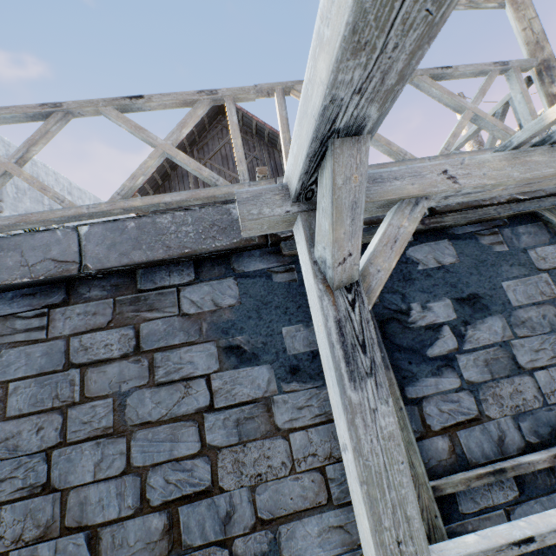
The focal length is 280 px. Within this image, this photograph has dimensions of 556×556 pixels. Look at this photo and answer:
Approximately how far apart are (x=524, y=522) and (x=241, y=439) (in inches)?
64.9

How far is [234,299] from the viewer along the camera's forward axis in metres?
2.29

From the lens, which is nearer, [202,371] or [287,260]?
[202,371]

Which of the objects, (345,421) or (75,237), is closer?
(345,421)

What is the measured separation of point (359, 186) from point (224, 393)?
5.53 ft

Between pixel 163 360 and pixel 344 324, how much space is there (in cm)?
143

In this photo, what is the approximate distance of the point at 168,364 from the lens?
82.6 inches

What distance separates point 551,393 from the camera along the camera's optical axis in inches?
85.5

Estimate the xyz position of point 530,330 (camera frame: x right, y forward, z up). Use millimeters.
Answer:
(2121, 2336, -442)

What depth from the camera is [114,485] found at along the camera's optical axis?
72.0 inches

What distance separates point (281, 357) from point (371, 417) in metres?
0.90

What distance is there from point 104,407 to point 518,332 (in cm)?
329

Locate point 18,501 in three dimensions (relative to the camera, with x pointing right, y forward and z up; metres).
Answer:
(-1.65, 1.77, -1.43)

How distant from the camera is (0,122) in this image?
7.82 feet

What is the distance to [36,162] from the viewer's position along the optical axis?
17.4 ft

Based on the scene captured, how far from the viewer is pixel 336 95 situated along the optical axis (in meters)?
0.84

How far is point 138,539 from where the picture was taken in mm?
1739

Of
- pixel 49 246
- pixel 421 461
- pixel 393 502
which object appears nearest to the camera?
pixel 393 502

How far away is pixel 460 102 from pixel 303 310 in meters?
2.62

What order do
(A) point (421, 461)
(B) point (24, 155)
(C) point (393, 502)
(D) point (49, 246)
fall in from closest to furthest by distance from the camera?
(C) point (393, 502), (A) point (421, 461), (D) point (49, 246), (B) point (24, 155)

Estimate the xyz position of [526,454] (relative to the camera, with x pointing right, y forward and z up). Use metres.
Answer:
(1.80, 2.02, -1.28)

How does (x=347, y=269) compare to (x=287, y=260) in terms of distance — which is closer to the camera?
(x=347, y=269)

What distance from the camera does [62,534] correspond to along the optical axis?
1729 mm
